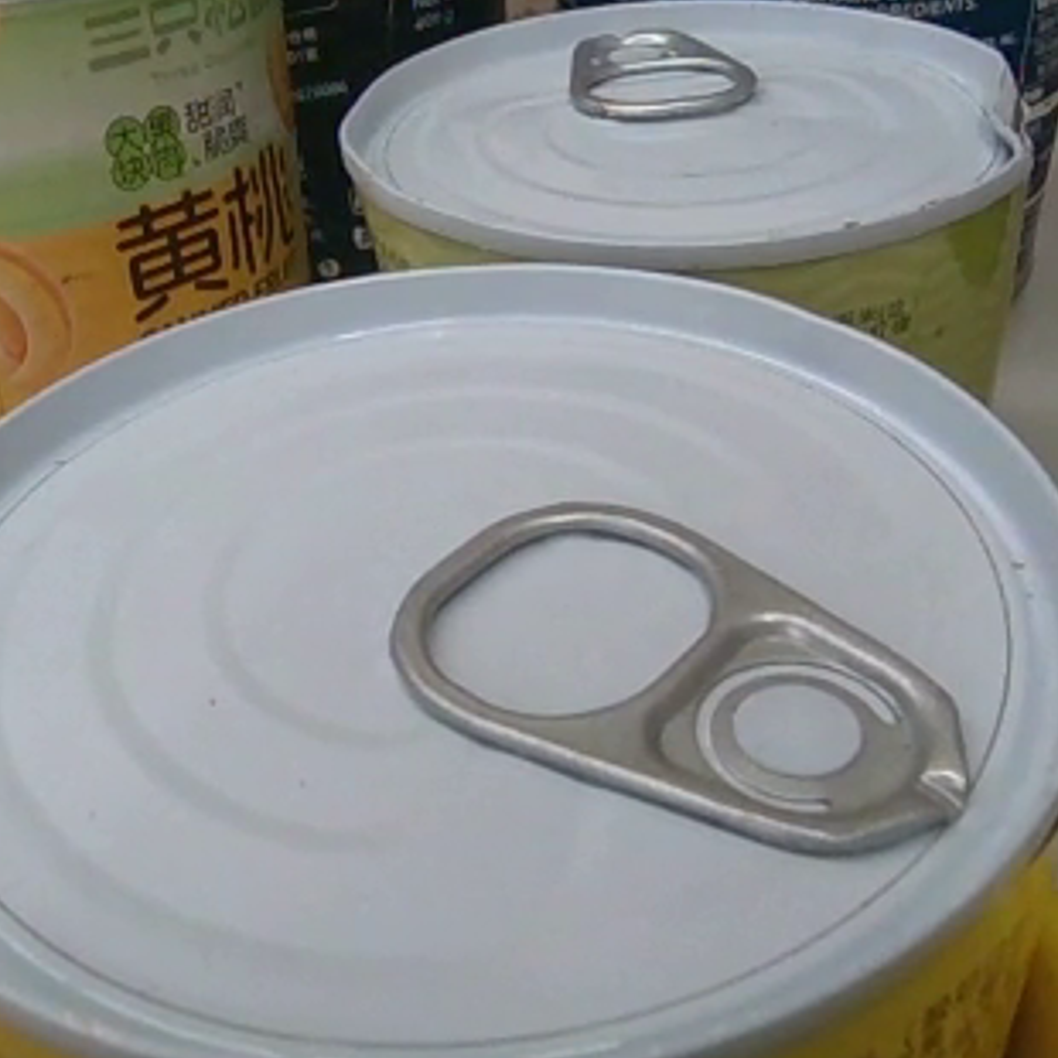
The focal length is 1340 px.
Q: The pale pull-tab lid at <674, 745>: how long (mm)? Roughly is fine.
A: 32 millimetres.
Q: Estimate the true distance between the can at <452, 749> and the pale pull-tab lid at <674, 745>. (in mm) Roughly is fine.
A: 11 millimetres.
Q: Estimate depth: the can at <452, 749>. (in mm) Roughly is fine.
A: 69 millimetres.
